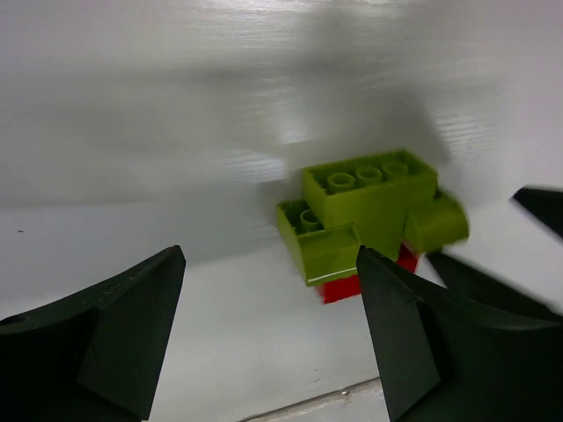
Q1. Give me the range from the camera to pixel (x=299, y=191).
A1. Approx. 7.5 inches

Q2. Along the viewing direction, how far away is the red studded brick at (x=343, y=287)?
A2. Approx. 7.8 inches

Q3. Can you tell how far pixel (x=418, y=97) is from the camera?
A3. Approx. 7.2 inches

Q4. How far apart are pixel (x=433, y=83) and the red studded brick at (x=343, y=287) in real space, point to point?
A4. Approx. 4.8 inches

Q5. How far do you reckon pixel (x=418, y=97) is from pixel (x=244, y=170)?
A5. Approx. 4.0 inches

